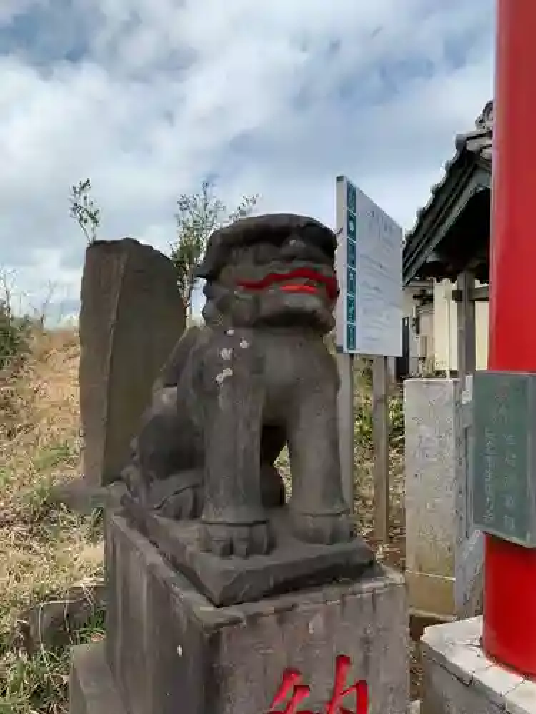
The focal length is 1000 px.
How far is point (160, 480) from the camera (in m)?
3.424
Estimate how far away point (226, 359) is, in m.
3.119
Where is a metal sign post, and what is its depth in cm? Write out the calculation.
Location: (368, 327)
Endpoints: (353, 184), (382, 539)
Apparent size = √((382 − 353)² + (539 − 184)²) = 356 px
Actual size ≈ 175.0 cm
Distance = focal length × actual size / apparent size = 1000 × 175.0 / 356 = 491.6 cm
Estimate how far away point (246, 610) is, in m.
2.968
